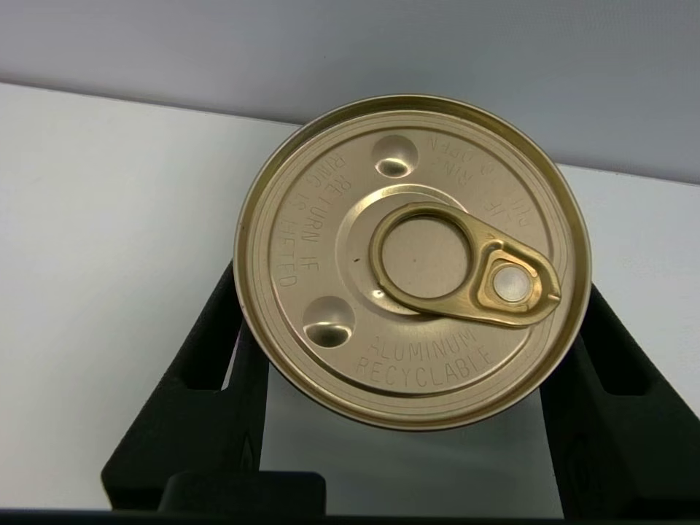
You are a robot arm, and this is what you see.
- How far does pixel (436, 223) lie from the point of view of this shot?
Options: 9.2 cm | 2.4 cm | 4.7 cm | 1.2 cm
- 9.2 cm
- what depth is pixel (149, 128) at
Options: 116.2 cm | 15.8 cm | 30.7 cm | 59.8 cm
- 15.8 cm
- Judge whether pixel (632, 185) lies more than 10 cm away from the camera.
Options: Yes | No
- Yes
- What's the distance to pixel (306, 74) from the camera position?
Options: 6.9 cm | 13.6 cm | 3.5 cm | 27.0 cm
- 13.6 cm
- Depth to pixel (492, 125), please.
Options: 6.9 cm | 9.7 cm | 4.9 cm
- 9.7 cm
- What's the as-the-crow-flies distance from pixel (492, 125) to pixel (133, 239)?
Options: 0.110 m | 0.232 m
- 0.110 m
